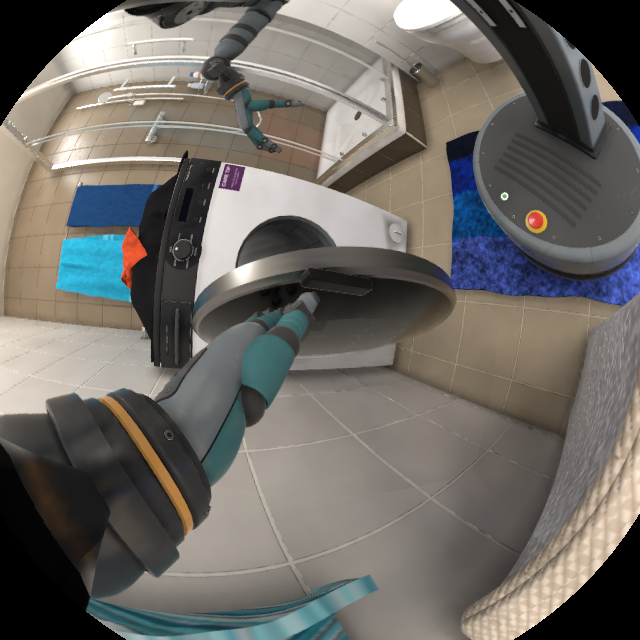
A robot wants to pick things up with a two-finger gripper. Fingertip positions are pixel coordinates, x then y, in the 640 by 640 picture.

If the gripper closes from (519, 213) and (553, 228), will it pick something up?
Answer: Yes

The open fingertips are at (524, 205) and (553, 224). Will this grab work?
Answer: No

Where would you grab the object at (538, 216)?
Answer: [[524, 225], [547, 215]]

